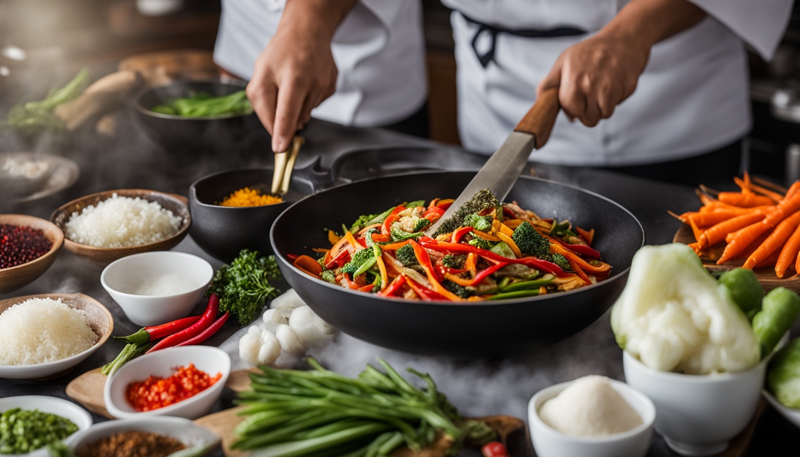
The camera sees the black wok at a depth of 81.6 cm.
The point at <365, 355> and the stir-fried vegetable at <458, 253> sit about 13.0 cm from each other.
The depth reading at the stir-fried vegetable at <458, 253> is 92.6 cm.
